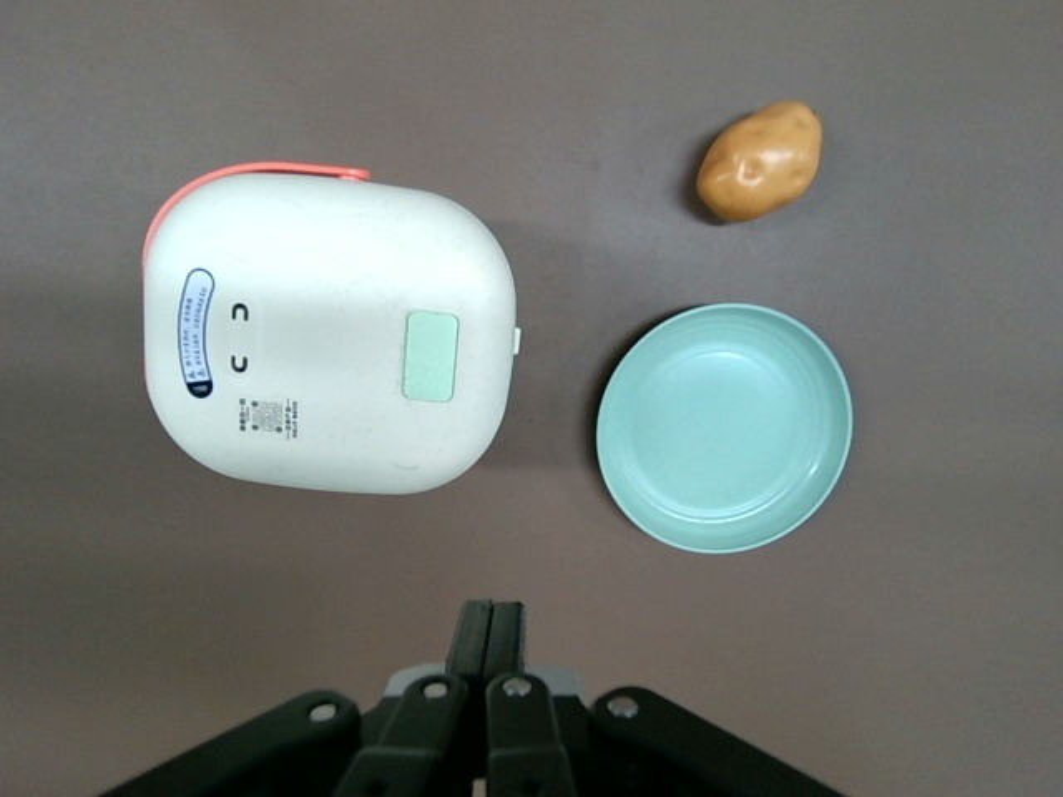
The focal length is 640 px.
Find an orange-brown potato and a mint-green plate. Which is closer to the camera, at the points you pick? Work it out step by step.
Orange-brown potato: at (759, 161), depth ≈ 42.6 cm
Mint-green plate: at (726, 425), depth ≈ 51.0 cm
Comparison: 42.6 < 51.0
Answer: orange-brown potato
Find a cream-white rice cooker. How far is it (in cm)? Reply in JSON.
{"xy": [328, 337], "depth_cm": 31.3}
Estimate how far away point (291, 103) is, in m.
0.465
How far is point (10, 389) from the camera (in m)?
0.504
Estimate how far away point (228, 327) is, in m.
0.312
